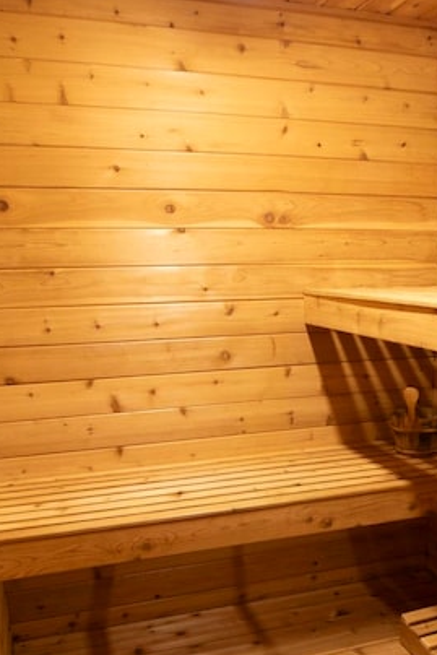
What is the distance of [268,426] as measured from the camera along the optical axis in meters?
3.25

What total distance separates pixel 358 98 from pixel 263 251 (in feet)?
2.70

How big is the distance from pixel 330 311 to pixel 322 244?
0.43 meters

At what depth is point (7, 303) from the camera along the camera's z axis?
118 inches

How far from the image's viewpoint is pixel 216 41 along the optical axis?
3150 millimetres

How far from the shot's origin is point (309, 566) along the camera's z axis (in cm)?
331

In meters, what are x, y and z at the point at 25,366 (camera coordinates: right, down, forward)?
(-0.78, 0.19, 3.01)

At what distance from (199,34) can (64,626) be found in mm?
2631

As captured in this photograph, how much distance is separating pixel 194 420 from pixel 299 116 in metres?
1.44

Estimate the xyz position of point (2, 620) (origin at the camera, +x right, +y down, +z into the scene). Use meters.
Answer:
(-0.85, 1.17, 2.68)

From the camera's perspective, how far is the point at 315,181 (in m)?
3.27

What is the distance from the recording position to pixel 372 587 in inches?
130

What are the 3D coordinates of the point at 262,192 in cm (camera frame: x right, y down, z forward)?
(22, -57, 321)

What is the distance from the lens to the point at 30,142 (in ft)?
9.89

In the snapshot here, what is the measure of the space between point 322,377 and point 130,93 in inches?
57.0

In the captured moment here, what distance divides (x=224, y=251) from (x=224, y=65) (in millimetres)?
747

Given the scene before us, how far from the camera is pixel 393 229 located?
3365mm

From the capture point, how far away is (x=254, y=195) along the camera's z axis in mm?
3200
